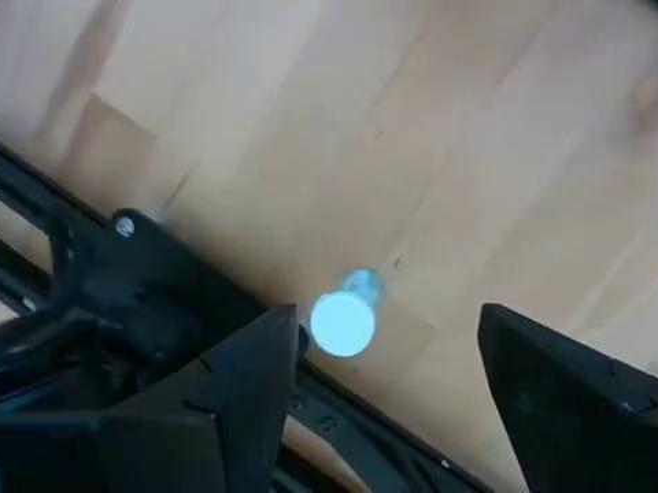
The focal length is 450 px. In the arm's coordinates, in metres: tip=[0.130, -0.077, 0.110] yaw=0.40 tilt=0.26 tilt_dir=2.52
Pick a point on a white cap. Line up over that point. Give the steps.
White cap: at (344, 317)
Spot straight below the gripper: (399, 255)
Gap right in the image ≈ -0.021 m
Gap up in the image ≈ -0.018 m
Image right, in the arm's axes = (cos(yaw), sin(yaw)) = (cos(0.40), sin(0.40)) = (0.921, 0.389)
Image up, in the arm's axes = (-sin(yaw), cos(yaw)) = (-0.389, 0.921)
Move = gap right * image right + gap up * image up = -0.021 * (0.921, 0.389) + (-0.018) * (-0.389, 0.921) = (-0.012, -0.025) m
New position = tip + move = (0.130, -0.077) + (-0.012, -0.025) = (0.118, -0.102) m
Distance to move = sqrt((-0.012)^2 + (-0.025)^2) = 0.028 m
Lined up already (within 0.02 m)? 0.028 >= 0.02, so no
